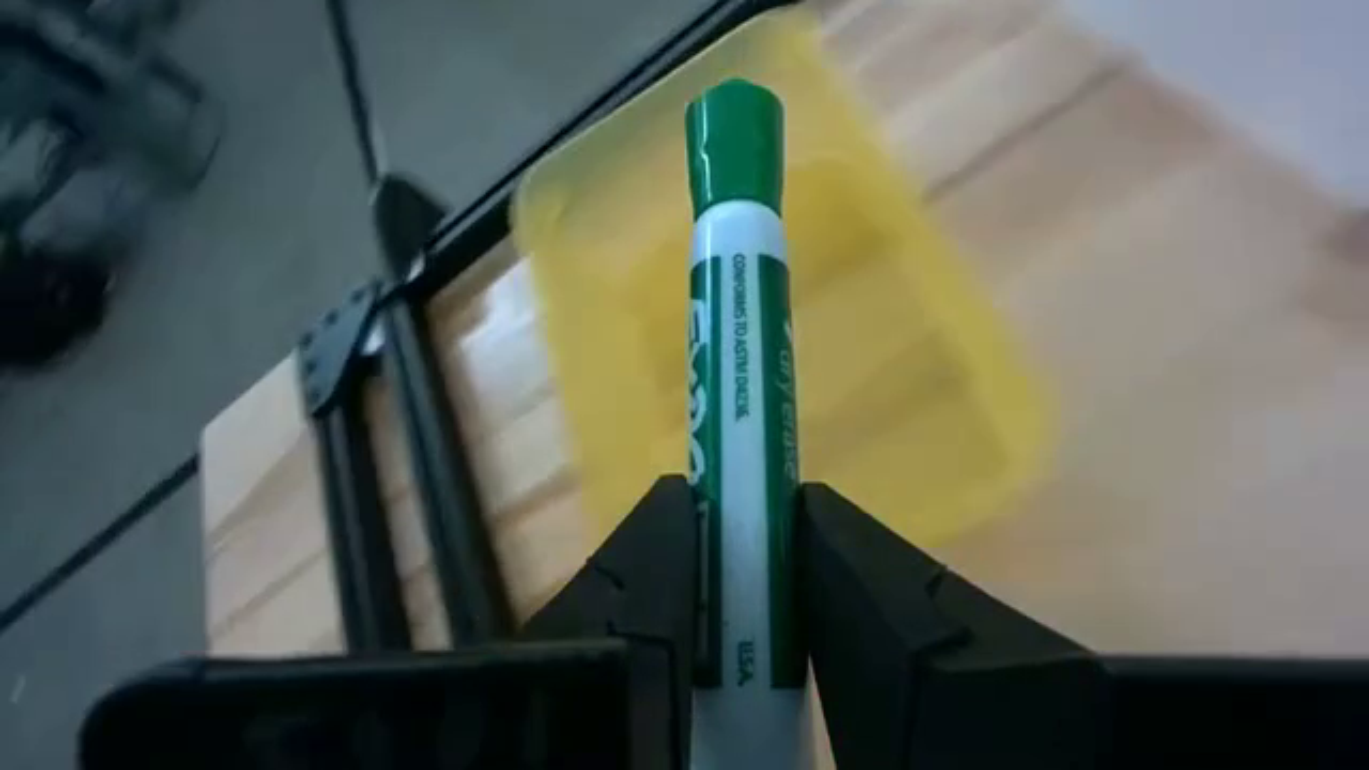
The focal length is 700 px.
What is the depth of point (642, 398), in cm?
28.3
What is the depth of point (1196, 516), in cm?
18.8
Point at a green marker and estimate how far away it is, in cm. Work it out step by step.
Pixel: (743, 418)
Edges: (691, 424), (796, 424)
Size in the image = 796 - 691 = 105 px
Actual size ≈ 1.5 cm
Distance from the camera = focal length × actual size / size in the image = 700 × 1.5 / 105 = 10.0 cm
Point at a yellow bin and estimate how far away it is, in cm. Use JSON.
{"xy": [920, 396], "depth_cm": 23.4}
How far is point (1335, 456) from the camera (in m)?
0.180
